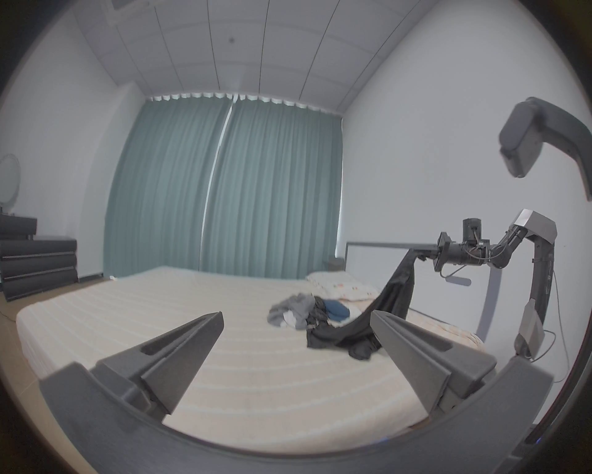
The range from the camera to the point at (384,123) is 1.2 meters.
In the real scene, the point at (196,186) and the point at (342,349) are separated by 2.1 meters, point to point.
distance from the point at (399,169) to the point at (215,206) is roughly 1.9 meters
From where the picture was taken, the point at (215,293) is about 1.0 meters away.
The camera sees the point at (184,247) at a depth of 1.7 meters.
The point at (196,186) appears at a camera distance of 1.7 meters.
